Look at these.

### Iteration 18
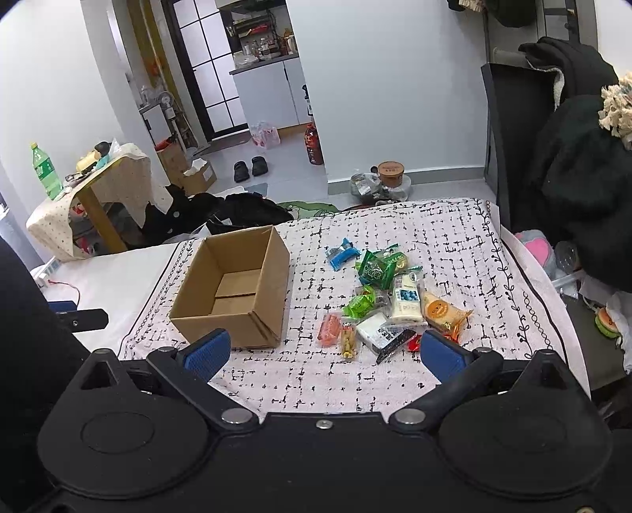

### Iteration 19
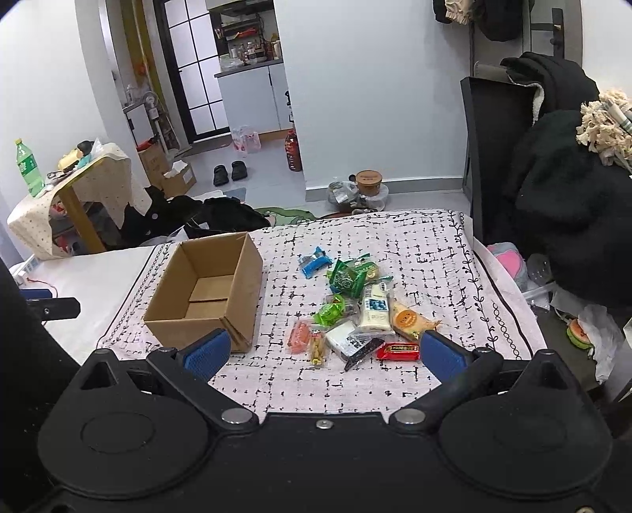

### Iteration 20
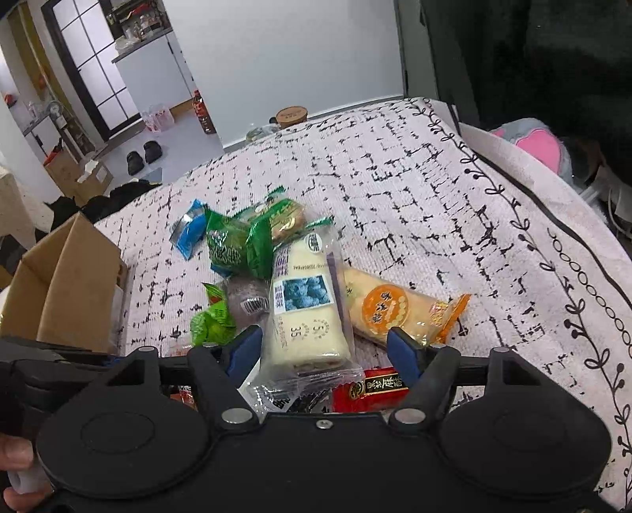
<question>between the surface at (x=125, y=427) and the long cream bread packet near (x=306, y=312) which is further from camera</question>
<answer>The long cream bread packet near (x=306, y=312).</answer>
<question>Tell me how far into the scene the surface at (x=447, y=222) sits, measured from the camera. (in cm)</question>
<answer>23 cm.</answer>
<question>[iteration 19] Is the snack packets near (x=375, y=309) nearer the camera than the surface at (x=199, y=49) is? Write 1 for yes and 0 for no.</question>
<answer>1</answer>
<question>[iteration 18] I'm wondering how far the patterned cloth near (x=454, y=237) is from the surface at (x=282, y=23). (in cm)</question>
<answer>291 cm.</answer>
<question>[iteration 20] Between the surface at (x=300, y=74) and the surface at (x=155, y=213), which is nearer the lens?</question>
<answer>The surface at (x=155, y=213).</answer>
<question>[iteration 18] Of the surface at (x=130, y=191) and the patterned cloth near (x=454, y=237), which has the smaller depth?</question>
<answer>The patterned cloth near (x=454, y=237).</answer>
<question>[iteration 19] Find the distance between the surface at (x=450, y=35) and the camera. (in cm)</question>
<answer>101 cm.</answer>
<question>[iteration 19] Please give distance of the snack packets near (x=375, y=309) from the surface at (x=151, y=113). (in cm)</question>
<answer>323 cm.</answer>
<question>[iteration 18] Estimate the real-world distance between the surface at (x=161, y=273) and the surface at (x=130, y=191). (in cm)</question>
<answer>82 cm.</answer>
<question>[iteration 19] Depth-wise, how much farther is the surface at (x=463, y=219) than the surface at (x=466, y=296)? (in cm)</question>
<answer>15 cm.</answer>
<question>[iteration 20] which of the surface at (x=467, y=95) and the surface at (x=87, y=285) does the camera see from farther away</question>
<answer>The surface at (x=467, y=95).</answer>
